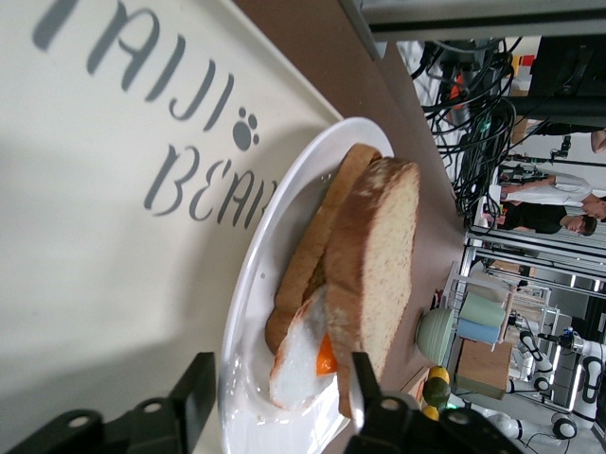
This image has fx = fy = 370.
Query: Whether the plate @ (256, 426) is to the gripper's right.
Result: No
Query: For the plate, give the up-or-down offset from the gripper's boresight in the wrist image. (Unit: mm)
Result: Down: 57 millimeters
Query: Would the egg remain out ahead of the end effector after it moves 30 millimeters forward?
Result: Yes
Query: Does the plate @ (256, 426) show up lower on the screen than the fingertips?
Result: Yes
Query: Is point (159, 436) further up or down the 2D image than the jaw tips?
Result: Down
